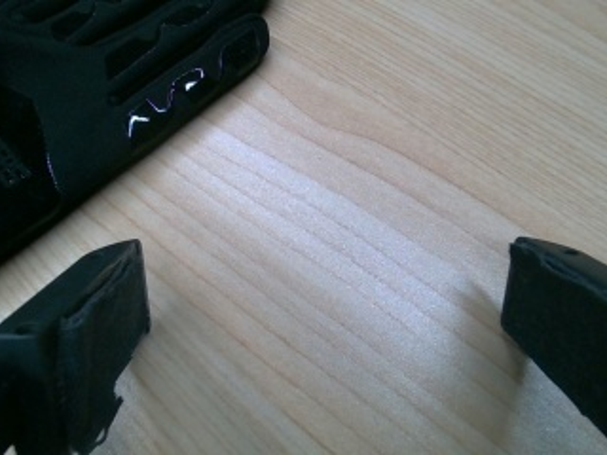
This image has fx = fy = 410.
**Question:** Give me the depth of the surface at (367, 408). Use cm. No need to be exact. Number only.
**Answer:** 10

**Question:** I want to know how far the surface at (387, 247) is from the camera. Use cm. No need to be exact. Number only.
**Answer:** 12

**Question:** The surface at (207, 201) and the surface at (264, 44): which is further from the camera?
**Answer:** surface at (264, 44)

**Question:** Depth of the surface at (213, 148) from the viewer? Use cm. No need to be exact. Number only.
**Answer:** 13

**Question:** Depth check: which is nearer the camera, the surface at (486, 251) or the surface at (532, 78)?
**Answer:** surface at (486, 251)

